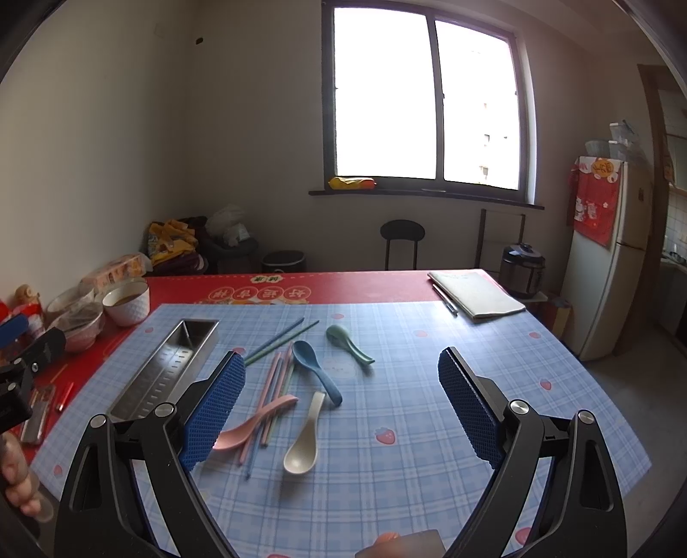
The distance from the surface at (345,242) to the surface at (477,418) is one thousand four hundred fifty-four millimetres.
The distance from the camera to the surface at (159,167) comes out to one thousand fifty-eight millimetres.
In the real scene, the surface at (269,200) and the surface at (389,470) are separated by one thousand four hundred eighteen millimetres, point to point.
